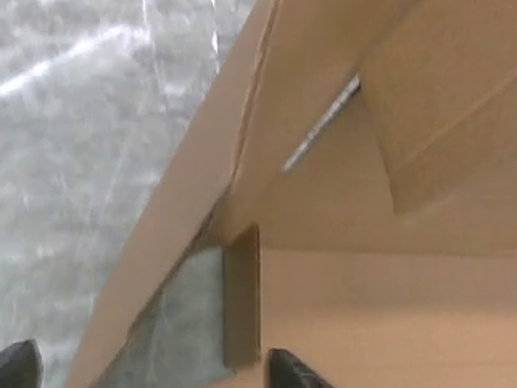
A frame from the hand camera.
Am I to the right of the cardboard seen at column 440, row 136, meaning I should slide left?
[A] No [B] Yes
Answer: A
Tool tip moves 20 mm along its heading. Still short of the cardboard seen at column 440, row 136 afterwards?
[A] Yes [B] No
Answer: A
